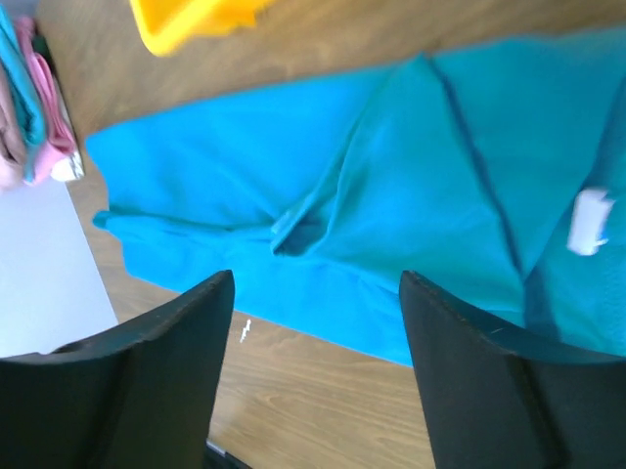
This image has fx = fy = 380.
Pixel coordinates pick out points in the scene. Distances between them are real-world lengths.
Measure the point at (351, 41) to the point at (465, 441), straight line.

215 mm

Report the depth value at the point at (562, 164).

175 mm

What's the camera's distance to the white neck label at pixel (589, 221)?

166 mm

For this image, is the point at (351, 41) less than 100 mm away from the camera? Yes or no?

no

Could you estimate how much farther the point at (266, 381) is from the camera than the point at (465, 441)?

361 mm

